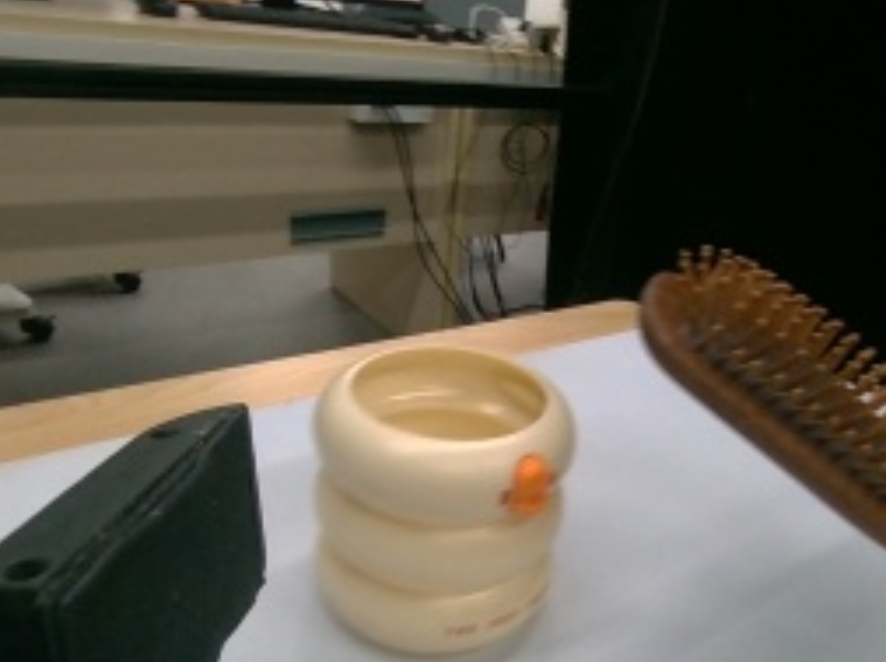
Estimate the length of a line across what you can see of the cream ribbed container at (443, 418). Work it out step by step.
Physical size: about 12.4 cm
Opposite edges: (444, 348), (444, 649)
Size in pixels = 649 - 348 = 301 px
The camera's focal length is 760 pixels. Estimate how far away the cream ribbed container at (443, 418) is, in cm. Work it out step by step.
Distance from the camera = focal length * physical size / size in pixels = 760 * 12.4 / 301 = 31.3 cm
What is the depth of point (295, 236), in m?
1.54
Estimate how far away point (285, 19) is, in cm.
148.4
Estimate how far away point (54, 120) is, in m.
1.20
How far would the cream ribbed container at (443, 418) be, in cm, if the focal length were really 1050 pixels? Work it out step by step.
Distance from the camera = focal length * physical size / size in pixels = 1050 * 12.4 / 301 = 43.3 cm
